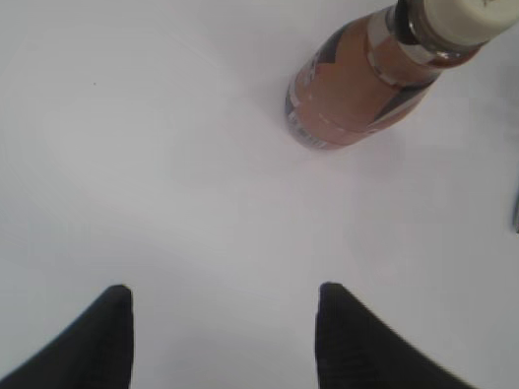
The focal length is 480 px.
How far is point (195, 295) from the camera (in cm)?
29.4
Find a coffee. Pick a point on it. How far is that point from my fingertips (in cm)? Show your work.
Where the fingertips would meet: at (225, 319), depth: about 12.0 cm
Coffee: at (375, 64), depth: about 20.9 cm
Ahead = object depth - fingertip depth = 20.9 - 12.0 = 8.9 cm
Right of the fingertips: about 6.6 cm
Down from the fingertips: about -8.6 cm
Distance = sqrt(ahead^2 + right^2 + down^2) = sqrt(8.9^2 + 6.6^2 + (-8.6)^2) = 14.0 cm
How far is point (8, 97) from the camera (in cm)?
28.9
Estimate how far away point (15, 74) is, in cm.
29.1
